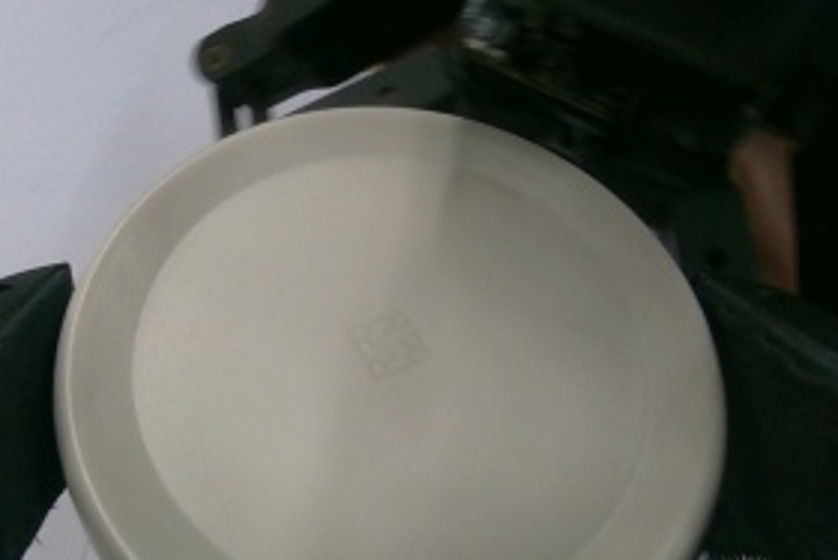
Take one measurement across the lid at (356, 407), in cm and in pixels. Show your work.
True span ≈ 7.9 cm
Endpoints: (61, 407), (722, 407)
Span in pixels = 722 − 61 = 661 px
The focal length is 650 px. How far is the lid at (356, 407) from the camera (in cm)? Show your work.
Depth = focal length × true span / span in pixels = 650 × 7.9 / 661 = 7.8 cm
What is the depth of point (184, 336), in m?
0.082
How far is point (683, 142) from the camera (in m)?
0.101
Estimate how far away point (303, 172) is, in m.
0.091
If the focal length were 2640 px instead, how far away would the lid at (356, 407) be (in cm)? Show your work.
Depth = focal length × true span / span in pixels = 2640 × 7.9 / 661 = 31.6 cm
